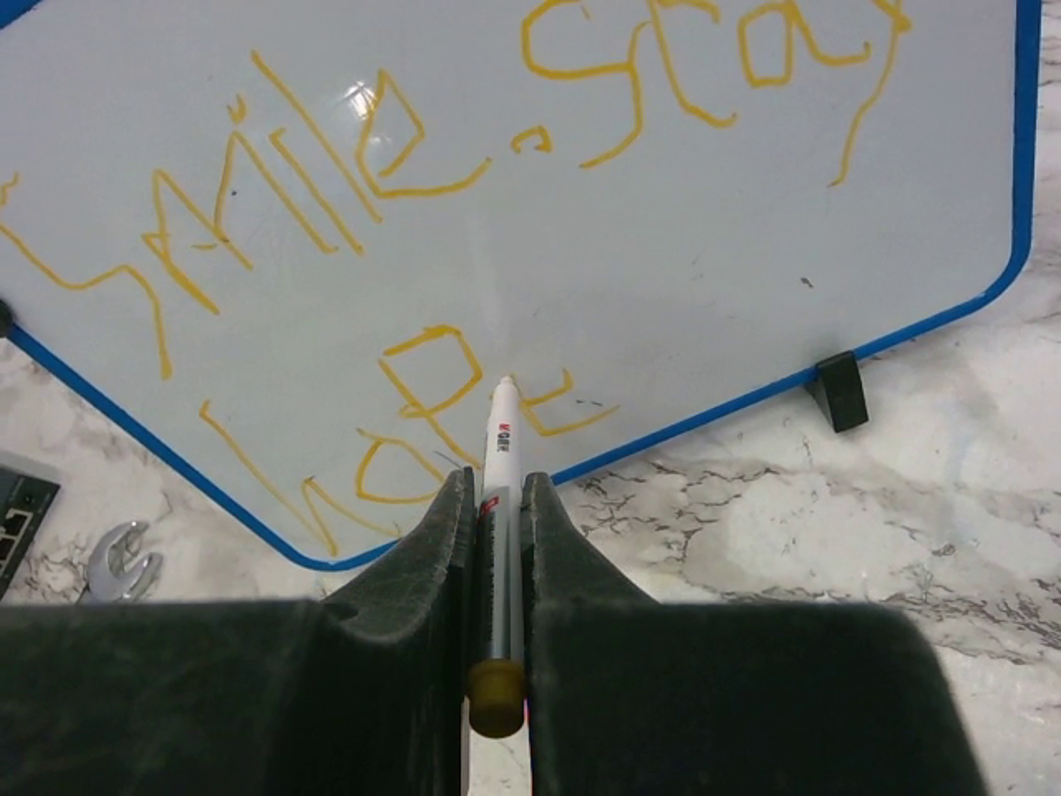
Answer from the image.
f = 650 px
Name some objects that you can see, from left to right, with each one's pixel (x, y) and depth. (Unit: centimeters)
black electronic device: [25, 499], 37.8 cm
metal wrench: [110, 579], 34.1 cm
white board: [299, 252], 18.8 cm

